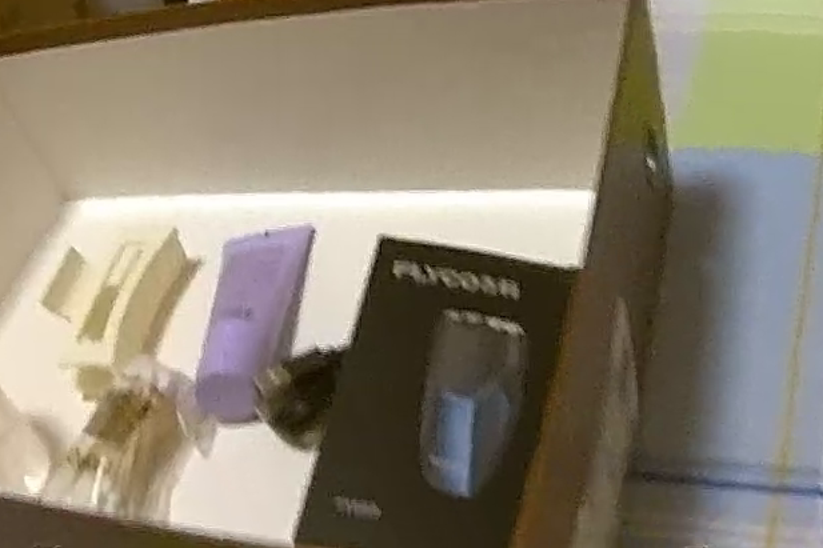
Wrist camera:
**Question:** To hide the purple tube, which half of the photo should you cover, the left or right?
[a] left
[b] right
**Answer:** [a] left

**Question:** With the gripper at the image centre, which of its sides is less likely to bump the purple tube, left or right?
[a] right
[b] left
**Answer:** [a] right

